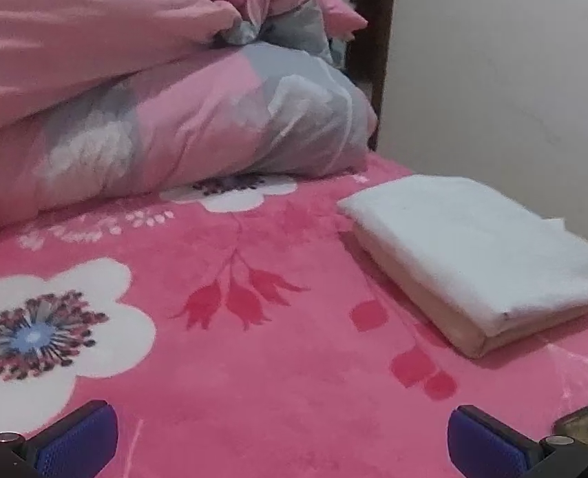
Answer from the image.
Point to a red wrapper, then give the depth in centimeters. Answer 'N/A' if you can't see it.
N/A
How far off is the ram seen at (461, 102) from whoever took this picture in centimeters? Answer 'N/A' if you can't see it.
N/A
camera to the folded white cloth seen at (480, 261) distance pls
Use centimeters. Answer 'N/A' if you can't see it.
51.6 centimeters
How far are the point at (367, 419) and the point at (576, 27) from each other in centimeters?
137.1 centimeters
